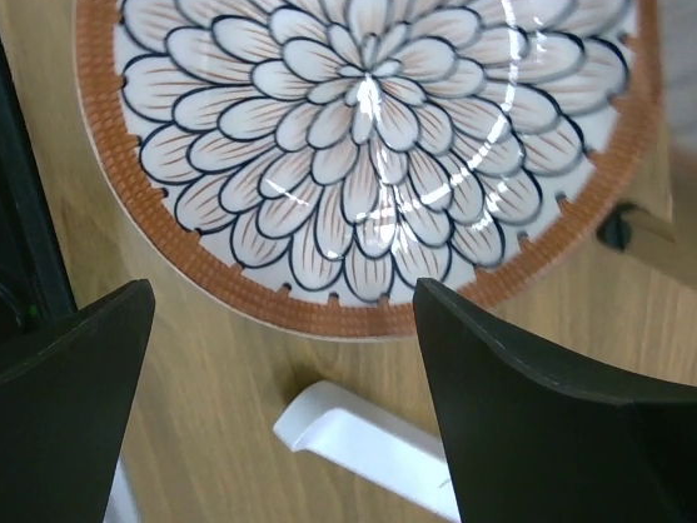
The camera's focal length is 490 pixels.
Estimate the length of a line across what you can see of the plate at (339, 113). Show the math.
Physical size ≈ 20.2 cm
Opposite edges: (89, 130), (652, 130)
Apparent size = 652 - 89 = 563 px
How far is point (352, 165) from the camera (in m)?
0.20
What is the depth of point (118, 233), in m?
0.22
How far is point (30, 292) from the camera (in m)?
0.22
